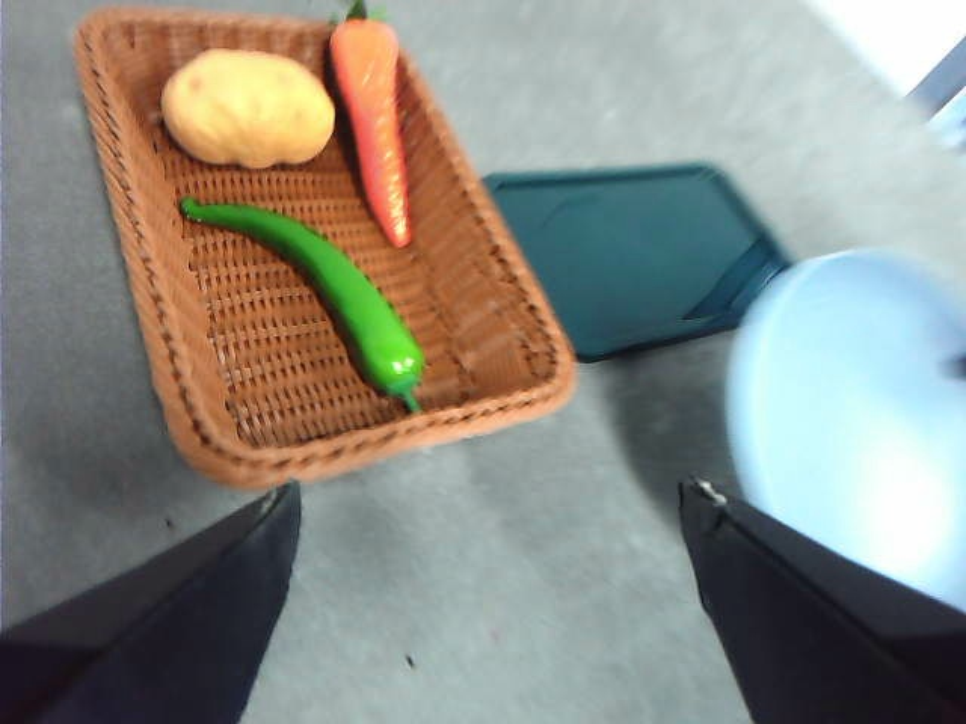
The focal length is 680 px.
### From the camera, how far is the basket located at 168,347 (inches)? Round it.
11 inches.

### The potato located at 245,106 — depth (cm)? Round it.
37 centimetres.

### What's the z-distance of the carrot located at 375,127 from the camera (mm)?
410 millimetres.

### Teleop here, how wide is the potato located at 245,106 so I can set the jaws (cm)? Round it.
6 centimetres.

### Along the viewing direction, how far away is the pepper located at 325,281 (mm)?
360 millimetres.

